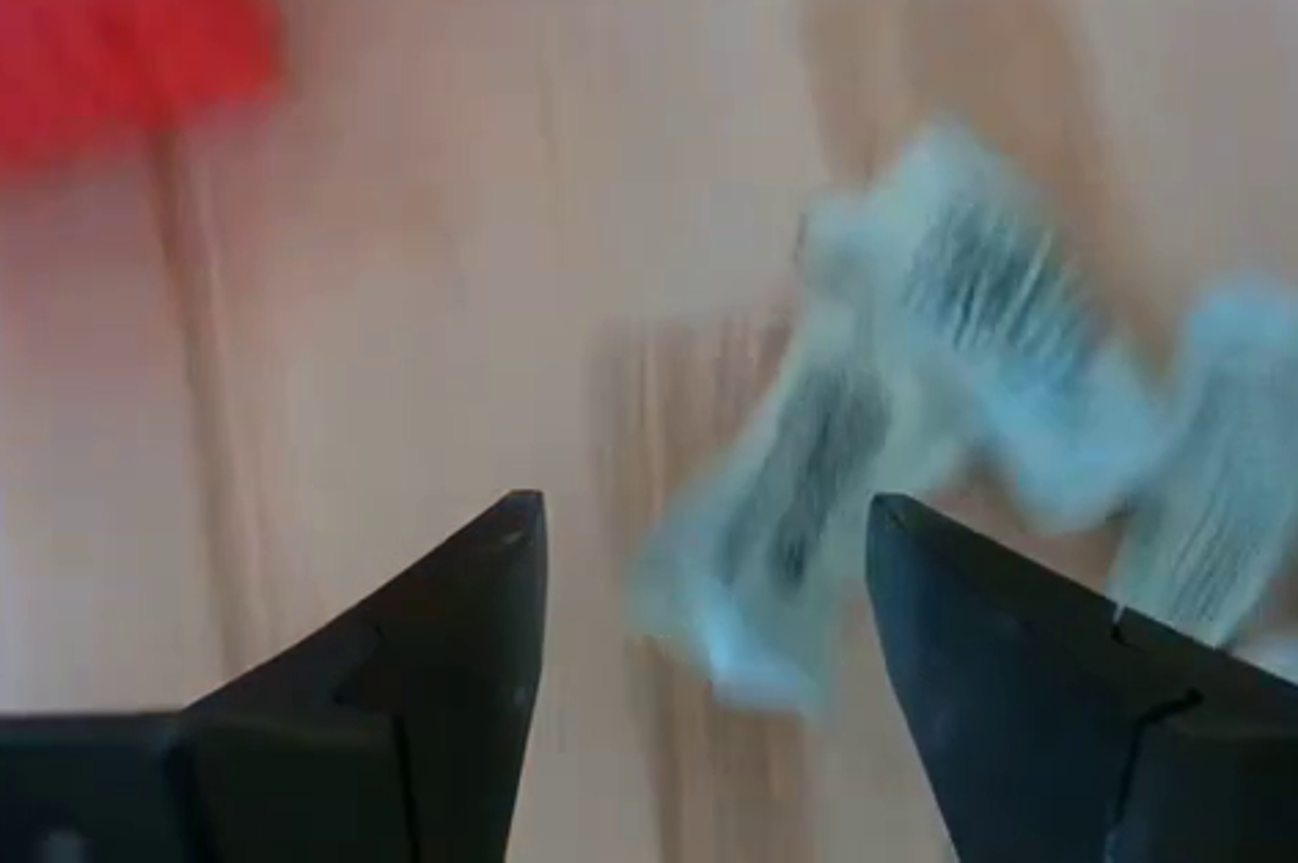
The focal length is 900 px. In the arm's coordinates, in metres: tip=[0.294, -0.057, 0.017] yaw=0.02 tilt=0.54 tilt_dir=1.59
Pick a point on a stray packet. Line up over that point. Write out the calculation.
Stray packet: pixel (1211, 534)
Going straight down, the gripper lands at: (703, 535)
Error right in the image ≈ 0.068 m
Error up in the image ≈ 0.000 m
Image right, in the arm's axes = (cos(yaw), sin(yaw)) = (cos(0.02), sin(0.02)) = (1.000, 0.020)
Image up, in the arm's axes = (-sin(yaw), cos(yaw)) = (-0.020, 1.000)
Move = error right × image right + error up × image up = 0.068 × (1.000, 0.020) + 0.000 × (-0.020, 1.000) = (0.068, 0.001) m
New position = tip + move = (0.294, -0.057) + (0.068, 0.001) = (0.362, -0.056) m
Distance to move = √(0.068² + 0.001²) = 0.068 m
Lined up to begin with (within 0.02 m)? 0.068 ≥ 0.02, so no
